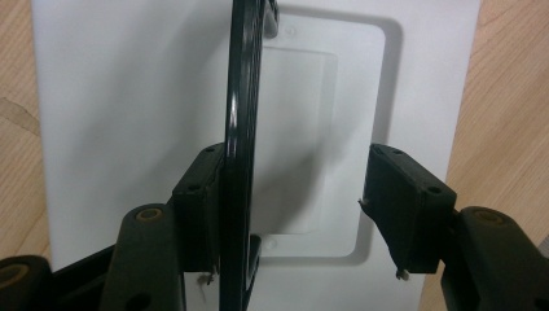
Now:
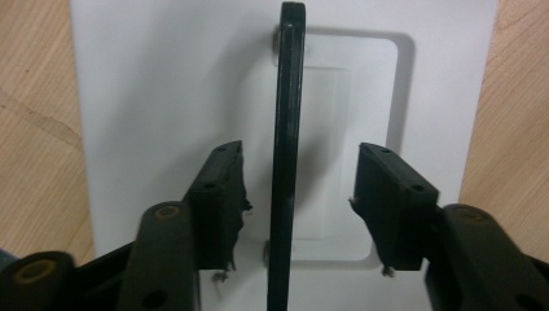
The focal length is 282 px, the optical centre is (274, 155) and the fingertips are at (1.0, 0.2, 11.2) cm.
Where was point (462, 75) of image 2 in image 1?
[448, 66]
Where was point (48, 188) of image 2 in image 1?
out of view
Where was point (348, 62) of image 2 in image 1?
[335, 47]
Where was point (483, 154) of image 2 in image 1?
[465, 149]
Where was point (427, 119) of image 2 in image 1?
[414, 111]
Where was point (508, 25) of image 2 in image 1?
[487, 22]
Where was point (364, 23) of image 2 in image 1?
[351, 7]
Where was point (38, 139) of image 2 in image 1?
out of view
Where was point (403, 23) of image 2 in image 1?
[391, 9]
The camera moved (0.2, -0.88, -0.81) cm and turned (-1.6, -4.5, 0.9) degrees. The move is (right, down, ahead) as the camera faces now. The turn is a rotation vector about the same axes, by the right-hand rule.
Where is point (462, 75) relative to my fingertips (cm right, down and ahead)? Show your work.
In image 1: (448, 66)
Lens distortion: small
With the camera's turn undone = (448, 66) rotated by (1.6, 4.5, -0.9) degrees = (481, 49)
Parallax in y = 49 - 75 = -26 px
Pixels from centre = 49 - 155 = -106 px
Depth = (focal length · move down - pixels from centre · move ahead) / parallax = (282 · (-0.88) - (-106) · (-0.81)) / (-26) = (-248.16 - 85.86) / (-26) = -334.02 / (-26) = 12.8 cm
Right of the camera = (x - centre x) · depth / focal length = (462 - 274) · 12.8 / 282 = 8.5 cm
Down from the camera = (y - centre y) · depth / focal length = (75 - 155) · 12.8 / 282 = -3.6 cm
From the fingertips = (right, down, depth) - fingertips = (8.5, -3.6, 12.8) - (1.0, 0.2, 11.2) = (7.5, -3.8, 1.6) cm
Would the fingertips close on that exact spot? no
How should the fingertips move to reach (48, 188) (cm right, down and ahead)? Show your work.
In image 1: out of view, so can't triangulate
Estimated depth ≈ 15.7 cm
Right of the camera = (x - centre x) · depth / focal length = (48 - 274) · 15.7 / 282 = -12.6 cm
Down from the camera = (y - centre y) · depth / focal length = (188 - 155) · 15.7 / 282 = 1.8 cm
From the fingertips = (right, down, depth) - fingertips = (-12.6, 1.8, 15.7) - (1.0, 0.2, 11.2) = (-13.6, 1.6, 4.5) cm
Would the fingertips close on that exact spot? no
